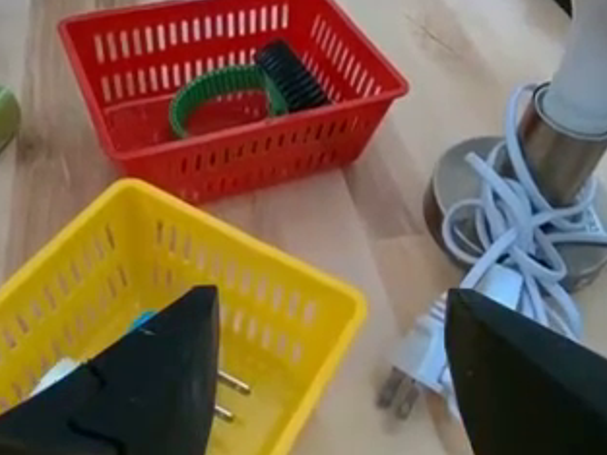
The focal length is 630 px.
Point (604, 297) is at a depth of 0.32 m.
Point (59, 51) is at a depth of 0.40 m.
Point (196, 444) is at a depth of 0.09 m.
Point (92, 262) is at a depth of 0.25 m.
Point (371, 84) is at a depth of 0.34 m.
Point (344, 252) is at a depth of 0.32 m.
